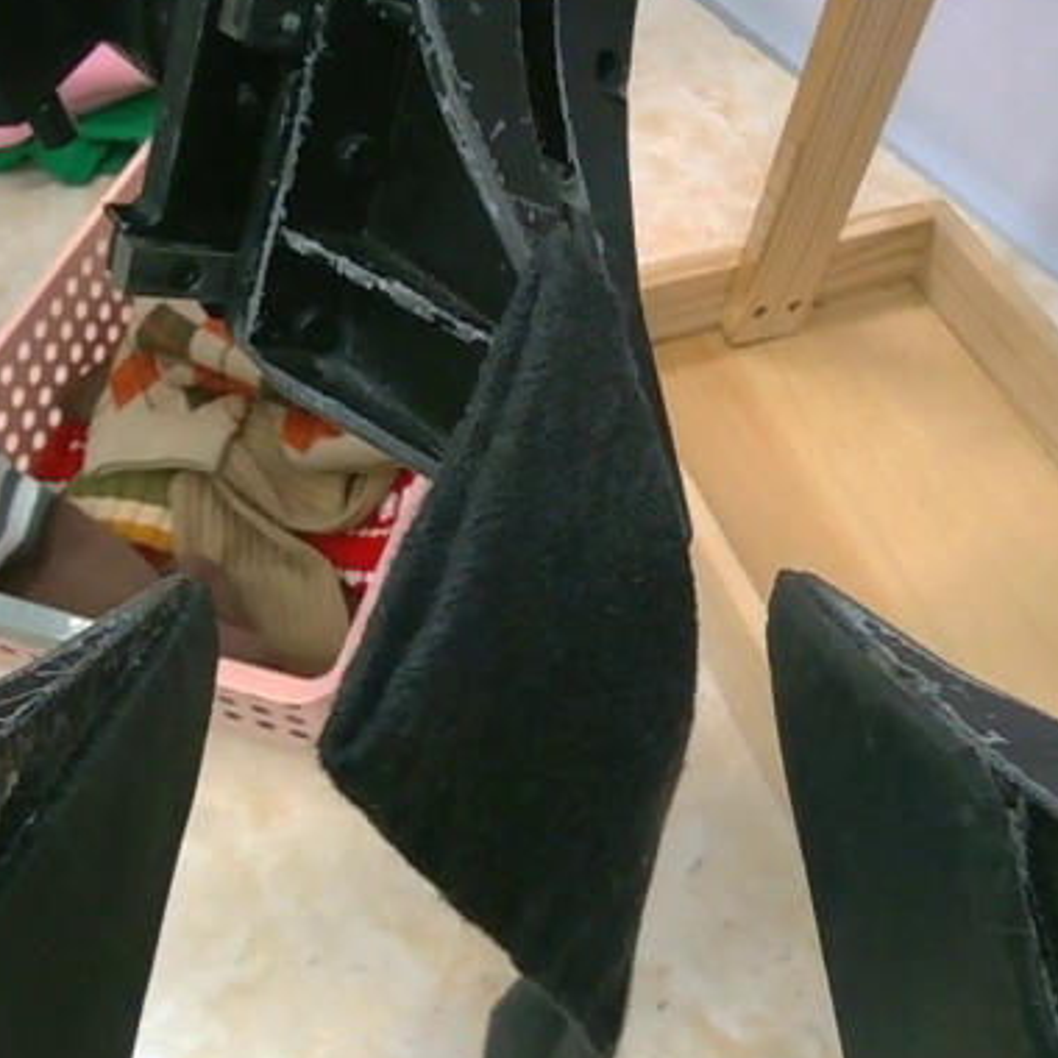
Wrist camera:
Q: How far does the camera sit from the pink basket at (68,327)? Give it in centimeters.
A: about 57.5 centimeters
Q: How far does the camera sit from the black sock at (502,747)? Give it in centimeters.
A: about 14.6 centimeters
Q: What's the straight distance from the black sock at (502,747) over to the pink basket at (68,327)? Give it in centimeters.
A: about 48.9 centimeters
